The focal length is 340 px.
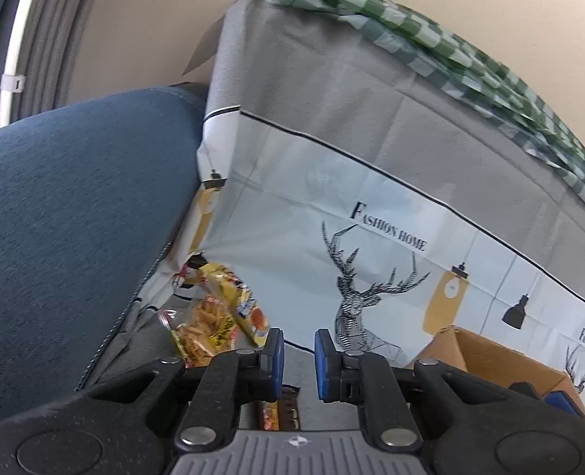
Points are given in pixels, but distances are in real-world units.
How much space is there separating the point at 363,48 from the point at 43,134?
0.43 m

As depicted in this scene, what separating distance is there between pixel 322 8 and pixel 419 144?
0.827 feet

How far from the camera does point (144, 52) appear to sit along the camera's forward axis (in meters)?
0.61

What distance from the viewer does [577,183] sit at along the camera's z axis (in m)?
0.49

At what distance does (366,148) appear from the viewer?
484 millimetres

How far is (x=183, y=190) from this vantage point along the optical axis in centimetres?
35.0

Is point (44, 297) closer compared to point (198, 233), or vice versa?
point (44, 297)

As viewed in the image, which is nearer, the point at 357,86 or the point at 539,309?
the point at 357,86

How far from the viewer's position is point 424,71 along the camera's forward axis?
43.8 cm

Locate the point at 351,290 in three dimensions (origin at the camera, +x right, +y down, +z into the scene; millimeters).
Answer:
(88, 79, 502)

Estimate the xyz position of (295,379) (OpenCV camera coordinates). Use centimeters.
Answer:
(0.3, 15.6, 35.4)

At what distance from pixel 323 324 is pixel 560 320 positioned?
538mm

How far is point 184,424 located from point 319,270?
43.2 centimetres

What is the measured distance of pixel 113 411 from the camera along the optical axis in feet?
0.20

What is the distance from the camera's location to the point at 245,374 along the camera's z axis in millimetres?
95

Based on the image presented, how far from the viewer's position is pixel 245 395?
0.304ft

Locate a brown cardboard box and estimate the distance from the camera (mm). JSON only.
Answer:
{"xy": [493, 361], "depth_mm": 350}

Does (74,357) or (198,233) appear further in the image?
(198,233)
